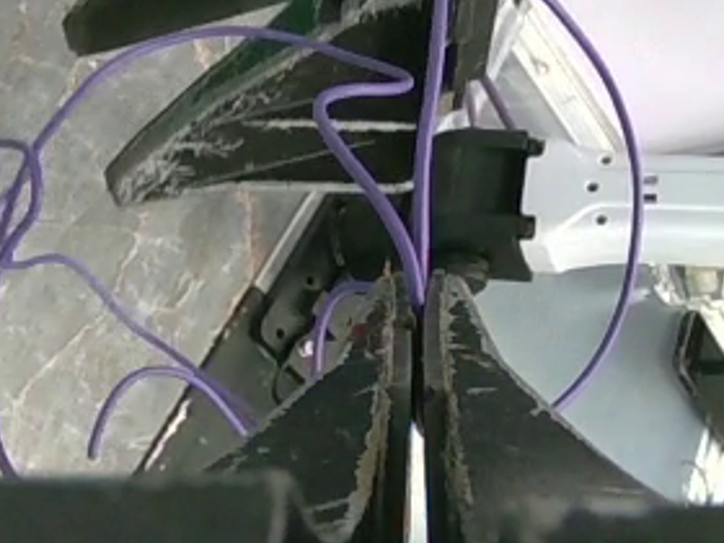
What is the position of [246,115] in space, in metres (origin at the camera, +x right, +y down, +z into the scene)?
(-0.028, -0.039, 0.250)

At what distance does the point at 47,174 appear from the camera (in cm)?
51.4

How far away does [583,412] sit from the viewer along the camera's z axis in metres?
0.826

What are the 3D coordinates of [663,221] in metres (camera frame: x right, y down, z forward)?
(0.154, -0.026, 0.509)

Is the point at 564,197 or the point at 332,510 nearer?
the point at 332,510

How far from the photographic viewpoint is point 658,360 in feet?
3.031

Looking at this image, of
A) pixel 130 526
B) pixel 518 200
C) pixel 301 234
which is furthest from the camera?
pixel 301 234

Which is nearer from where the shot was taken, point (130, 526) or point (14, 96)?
point (130, 526)

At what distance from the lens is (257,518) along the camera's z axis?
3.5 centimetres

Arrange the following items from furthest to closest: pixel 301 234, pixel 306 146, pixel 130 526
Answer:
pixel 301 234 > pixel 306 146 > pixel 130 526

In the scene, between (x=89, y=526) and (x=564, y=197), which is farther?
(x=564, y=197)

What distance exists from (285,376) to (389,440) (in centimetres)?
52.3

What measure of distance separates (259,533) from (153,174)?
22.9cm

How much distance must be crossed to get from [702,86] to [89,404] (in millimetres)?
577

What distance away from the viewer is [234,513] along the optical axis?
0.035 m

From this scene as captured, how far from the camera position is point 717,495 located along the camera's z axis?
1.33 inches

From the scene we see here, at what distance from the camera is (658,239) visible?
516 mm

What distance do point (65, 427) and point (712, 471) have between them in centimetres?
68.0

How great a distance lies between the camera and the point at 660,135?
907 mm

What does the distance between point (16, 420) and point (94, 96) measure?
0.168 meters

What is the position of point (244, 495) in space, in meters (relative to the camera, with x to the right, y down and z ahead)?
(-0.004, 0.007, 0.035)

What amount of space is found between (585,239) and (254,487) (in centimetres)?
49.9

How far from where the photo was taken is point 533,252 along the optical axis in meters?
0.529
